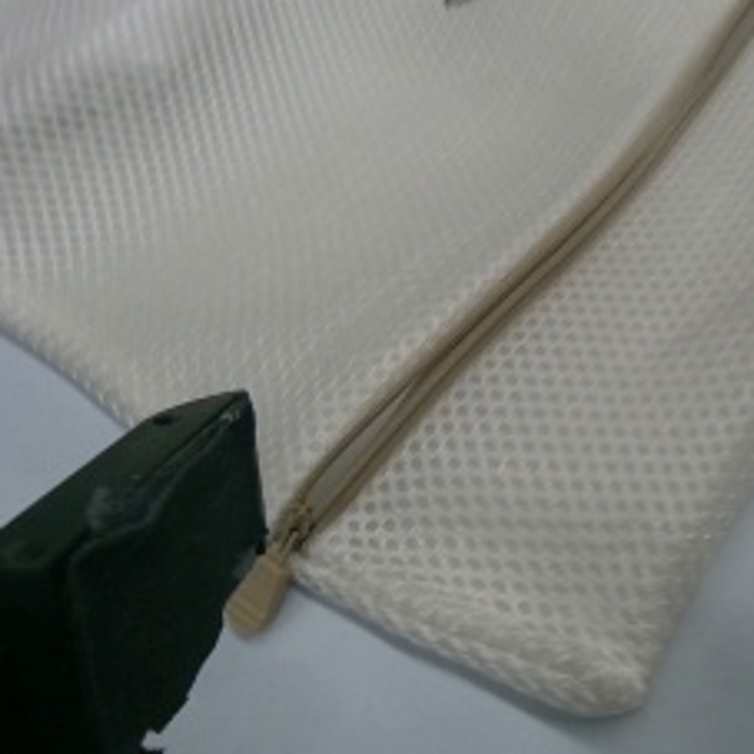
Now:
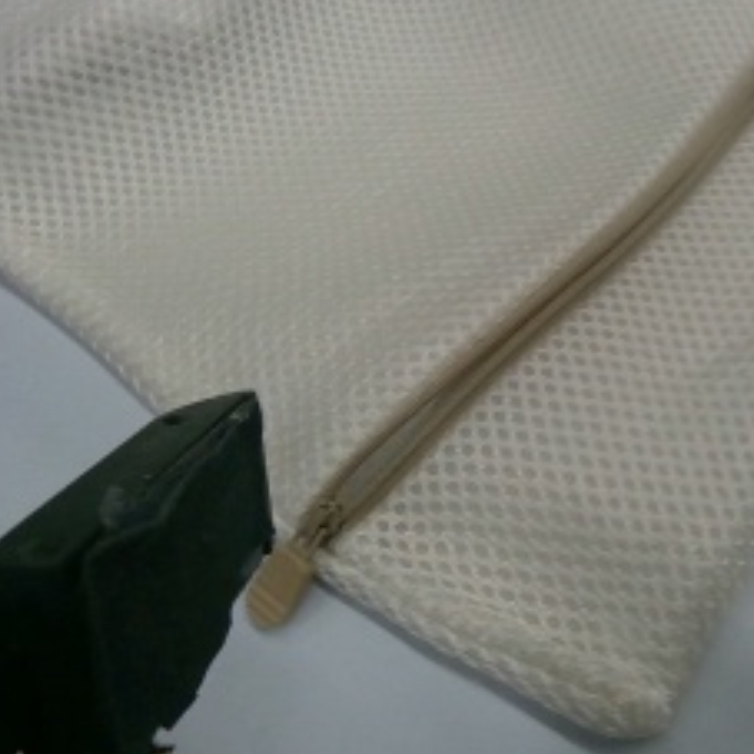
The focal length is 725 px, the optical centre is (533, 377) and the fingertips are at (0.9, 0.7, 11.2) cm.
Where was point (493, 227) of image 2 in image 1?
[453, 229]
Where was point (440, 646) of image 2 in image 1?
[412, 638]
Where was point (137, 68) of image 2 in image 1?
[106, 108]
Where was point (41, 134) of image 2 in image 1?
[16, 179]
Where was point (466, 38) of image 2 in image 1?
[422, 53]
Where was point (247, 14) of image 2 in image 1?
[208, 48]
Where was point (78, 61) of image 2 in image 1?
[47, 107]
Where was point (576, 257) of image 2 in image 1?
[533, 250]
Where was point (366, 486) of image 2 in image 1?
[334, 488]
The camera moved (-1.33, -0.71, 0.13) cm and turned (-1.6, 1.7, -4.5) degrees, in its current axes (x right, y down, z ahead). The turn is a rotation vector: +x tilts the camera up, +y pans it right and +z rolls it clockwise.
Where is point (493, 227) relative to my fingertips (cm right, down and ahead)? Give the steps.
Same point in image 1: (453, 229)
Lens distortion: small
Without the rotation = (453, 229) rotated by (1.6, -1.7, 4.5) degrees = (443, 201)
Disparity in x = 443 - 493 = -50 px
Pixels from centre = 443 - 533 = -90 px
Depth = (focal length · move right - pixels from centre · move ahead) / disparity = (725 · (-1.33) - (-90) · 0.13) / (-50) = (-964.25 - (-11.7)) / (-50) = -952.55 / (-50) = 19.1 cm
Right of the camera = (x - centre x) · depth / focal length = (493 - 533) · 19.1 / 725 = -1.1 cm
Down from the camera = (y - centre y) · depth / focal length = (227 - 377) · 19.1 / 725 = -4.0 cm
From the fingertips = (right, down, depth) - fingertips = (-1.1, -4.0, 19.1) - (0.9, 0.7, 11.2) = (-2.0, -4.7, 7.9) cm
If I closed now, would that point be between the fingertips? no
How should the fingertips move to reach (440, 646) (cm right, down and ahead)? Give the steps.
Same point in image 1: (412, 638)
Lens distortion: small
Without the rotation = (412, 638) rotated by (1.6, -1.7, 4.5) degrees = (372, 606)
Disparity in x = 372 - 440 = -68 px
Pixels from centre = 372 - 533 = -161 px
Depth = (focal length · move right - pixels from centre · move ahead) / disparity = (725 · (-1.33) - (-161) · 0.13) / (-68) = (-964.25 - (-20.93)) / (-68) = -943.32 / (-68) = 13.9 cm
Right of the camera = (x - centre x) · depth / focal length = (440 - 533) · 13.9 / 725 = -1.8 cm
Down from the camera = (y - centre y) · depth / focal length = (646 - 377) · 13.9 / 725 = 5.2 cm
From the fingertips = (right, down, depth) - fingertips = (-1.8, 5.2, 13.9) - (0.9, 0.7, 11.2) = (-2.7, 4.5, 2.7) cm
If I closed now, would that point be between the fingertips? no
